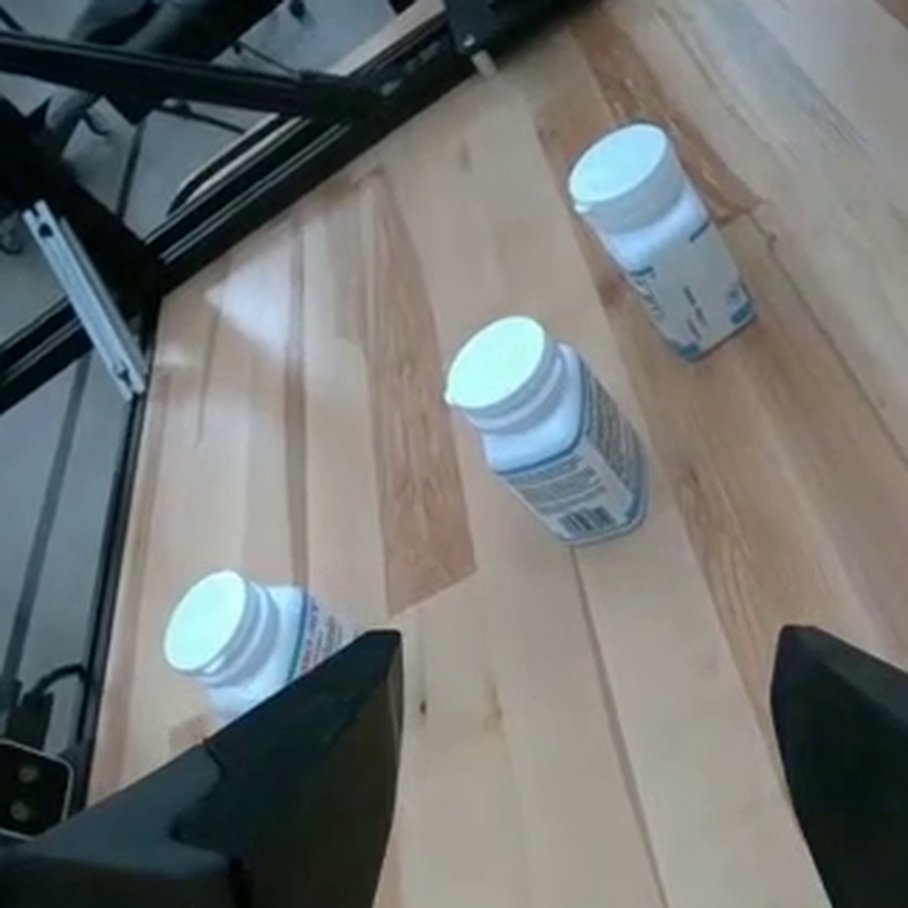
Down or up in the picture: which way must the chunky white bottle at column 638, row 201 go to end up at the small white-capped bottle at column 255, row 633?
down

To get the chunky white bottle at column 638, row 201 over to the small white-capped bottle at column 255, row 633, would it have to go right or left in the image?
left

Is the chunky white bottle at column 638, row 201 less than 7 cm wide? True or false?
True.

